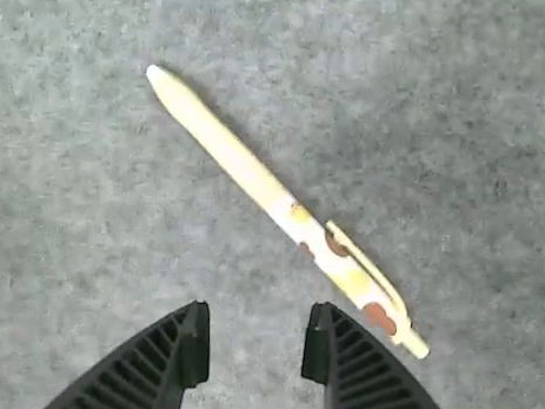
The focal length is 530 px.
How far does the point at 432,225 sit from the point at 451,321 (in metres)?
0.036

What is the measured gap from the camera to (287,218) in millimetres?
192

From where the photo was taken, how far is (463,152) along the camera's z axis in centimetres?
20.3

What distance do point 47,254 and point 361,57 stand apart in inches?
5.54

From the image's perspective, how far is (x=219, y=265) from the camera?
7.86 inches

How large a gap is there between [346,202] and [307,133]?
30 millimetres

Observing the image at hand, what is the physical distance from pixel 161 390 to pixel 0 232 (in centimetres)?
13.2

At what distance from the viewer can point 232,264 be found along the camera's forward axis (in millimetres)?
200

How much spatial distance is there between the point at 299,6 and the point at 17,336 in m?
0.165

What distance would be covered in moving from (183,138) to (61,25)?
0.063 meters

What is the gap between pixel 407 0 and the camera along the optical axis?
20.7 cm

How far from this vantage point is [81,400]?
9.2cm

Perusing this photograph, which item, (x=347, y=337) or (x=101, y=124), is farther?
(x=101, y=124)

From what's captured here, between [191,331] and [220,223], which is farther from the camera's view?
[220,223]

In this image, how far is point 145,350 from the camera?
0.369 ft

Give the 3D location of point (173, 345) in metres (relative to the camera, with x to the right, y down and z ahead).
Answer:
(-0.021, 0.031, 0.113)

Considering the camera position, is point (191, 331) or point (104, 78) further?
point (104, 78)

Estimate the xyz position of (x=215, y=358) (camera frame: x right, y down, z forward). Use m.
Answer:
(-0.021, 0.058, 0.197)

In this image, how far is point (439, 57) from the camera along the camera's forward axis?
20.6 centimetres

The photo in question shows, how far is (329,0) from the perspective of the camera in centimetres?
20.7

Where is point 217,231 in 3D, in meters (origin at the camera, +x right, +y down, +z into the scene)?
(-0.021, 0.010, 0.201)
